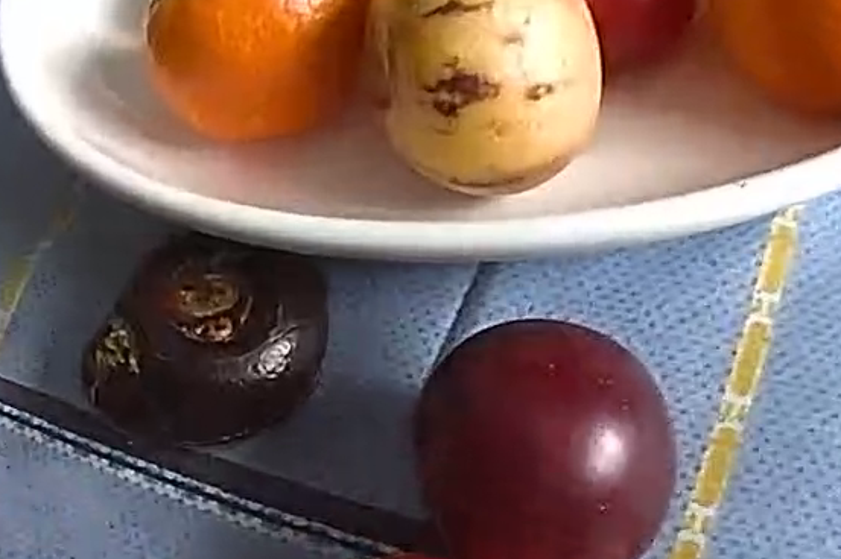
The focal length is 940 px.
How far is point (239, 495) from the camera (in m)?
0.17
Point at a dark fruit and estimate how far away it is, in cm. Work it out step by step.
Location: (548, 457)
Opposite edges: (415, 455), (674, 455)
Span in pixels = 674 - 415 = 259 px
Physical span ≈ 3.6 cm
Depth = focal length · physical span / span in pixels = 940 · 3.6 / 259 = 13.1 cm
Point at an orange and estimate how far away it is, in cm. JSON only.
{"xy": [260, 6], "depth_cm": 15.2}
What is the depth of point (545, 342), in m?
0.13
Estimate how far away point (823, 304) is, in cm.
15.2
